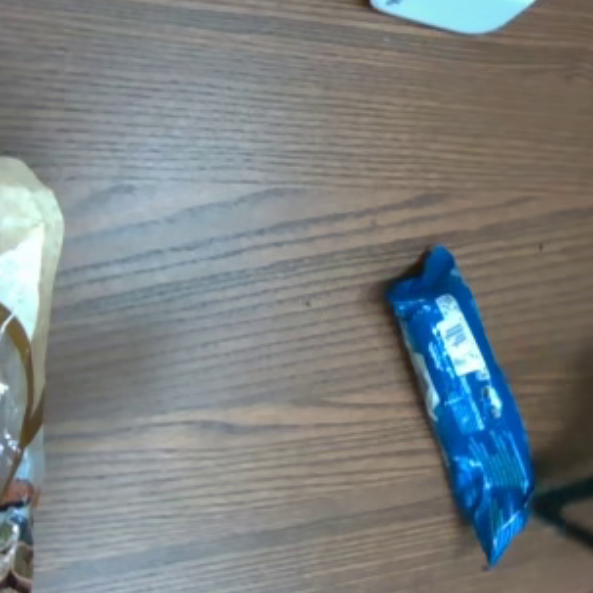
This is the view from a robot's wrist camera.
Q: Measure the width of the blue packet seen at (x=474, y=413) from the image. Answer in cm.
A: Approx. 5.0cm.
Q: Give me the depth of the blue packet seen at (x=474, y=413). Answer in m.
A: Approx. 0.373m.
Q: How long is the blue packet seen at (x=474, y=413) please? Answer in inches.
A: Approx. 6.9in.
